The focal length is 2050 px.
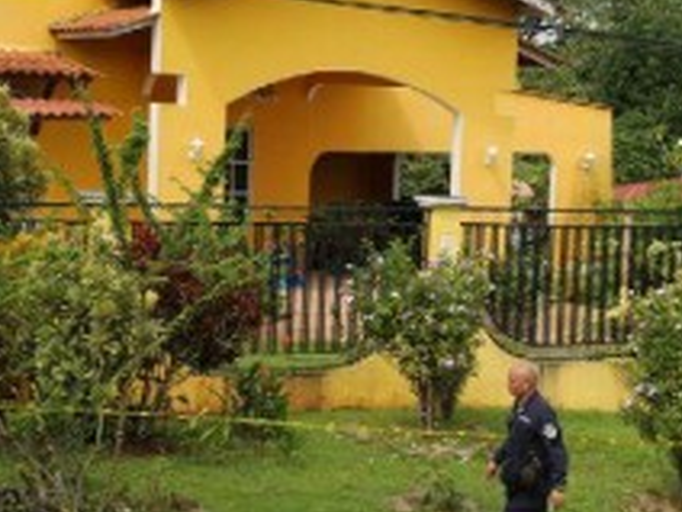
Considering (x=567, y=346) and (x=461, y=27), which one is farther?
(x=461, y=27)

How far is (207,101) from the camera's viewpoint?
2418 centimetres

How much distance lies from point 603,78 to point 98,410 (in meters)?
37.5

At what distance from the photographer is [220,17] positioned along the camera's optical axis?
24.2 metres

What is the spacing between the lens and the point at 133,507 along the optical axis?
13.7m

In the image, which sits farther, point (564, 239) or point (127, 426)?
point (564, 239)

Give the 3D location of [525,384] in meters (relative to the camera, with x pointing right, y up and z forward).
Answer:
(1.07, -0.75, 11.86)

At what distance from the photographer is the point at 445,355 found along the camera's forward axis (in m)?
16.7

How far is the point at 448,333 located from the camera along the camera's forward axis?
54.8 feet

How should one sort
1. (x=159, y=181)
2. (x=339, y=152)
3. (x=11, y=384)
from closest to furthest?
(x=11, y=384)
(x=159, y=181)
(x=339, y=152)

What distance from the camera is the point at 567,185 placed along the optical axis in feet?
99.2

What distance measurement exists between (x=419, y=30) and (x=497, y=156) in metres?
2.17

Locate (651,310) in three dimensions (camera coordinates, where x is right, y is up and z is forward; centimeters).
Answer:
(228, -40, 1495)

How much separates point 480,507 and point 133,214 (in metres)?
3.42

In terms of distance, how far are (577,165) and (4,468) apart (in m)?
17.0

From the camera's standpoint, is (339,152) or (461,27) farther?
(339,152)

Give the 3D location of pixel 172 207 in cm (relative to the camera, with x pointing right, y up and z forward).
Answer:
(-122, 35, 1508)

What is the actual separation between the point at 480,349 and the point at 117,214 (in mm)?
4992

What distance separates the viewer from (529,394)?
11.9 meters

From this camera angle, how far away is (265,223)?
1757 cm

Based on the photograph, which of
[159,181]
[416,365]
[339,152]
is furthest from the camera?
[339,152]

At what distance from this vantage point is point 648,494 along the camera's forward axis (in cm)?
1523

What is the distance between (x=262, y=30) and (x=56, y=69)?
2465 mm
